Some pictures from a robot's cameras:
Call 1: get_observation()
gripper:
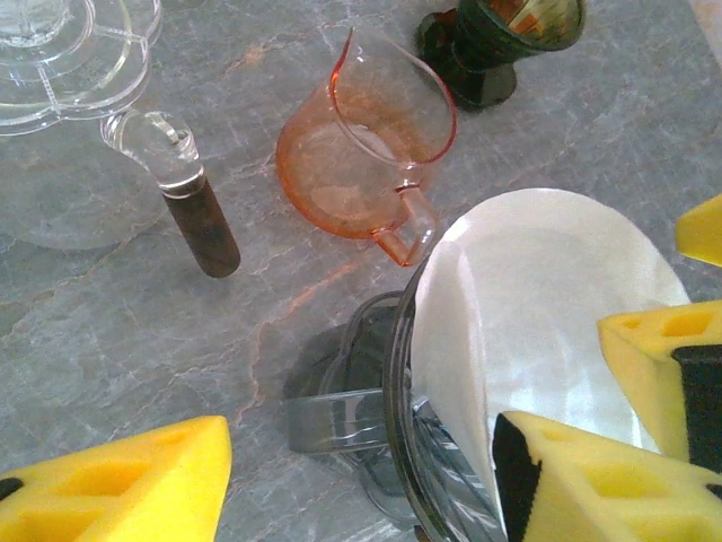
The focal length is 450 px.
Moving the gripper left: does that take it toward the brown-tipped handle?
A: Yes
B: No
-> A
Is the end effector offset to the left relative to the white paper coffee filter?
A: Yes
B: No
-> A
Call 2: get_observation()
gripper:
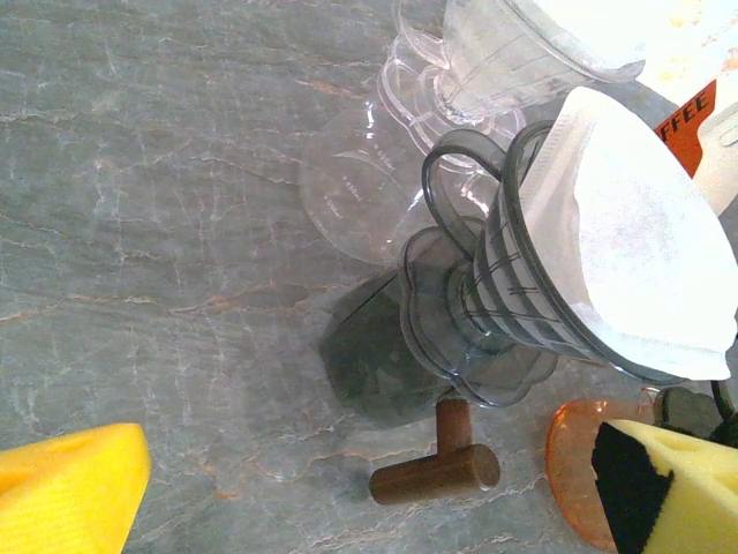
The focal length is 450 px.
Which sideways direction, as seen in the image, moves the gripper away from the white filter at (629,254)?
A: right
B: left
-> B
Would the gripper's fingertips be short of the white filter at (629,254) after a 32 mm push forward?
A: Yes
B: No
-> A
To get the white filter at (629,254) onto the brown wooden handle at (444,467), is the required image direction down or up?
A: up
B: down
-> B
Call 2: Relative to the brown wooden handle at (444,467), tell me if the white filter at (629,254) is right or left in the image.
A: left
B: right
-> B
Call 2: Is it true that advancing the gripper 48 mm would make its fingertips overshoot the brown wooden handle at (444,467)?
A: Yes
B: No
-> B
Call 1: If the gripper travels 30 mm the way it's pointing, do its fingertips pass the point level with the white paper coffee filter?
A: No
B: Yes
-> A
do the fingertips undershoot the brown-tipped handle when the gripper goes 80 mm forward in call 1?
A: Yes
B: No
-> A
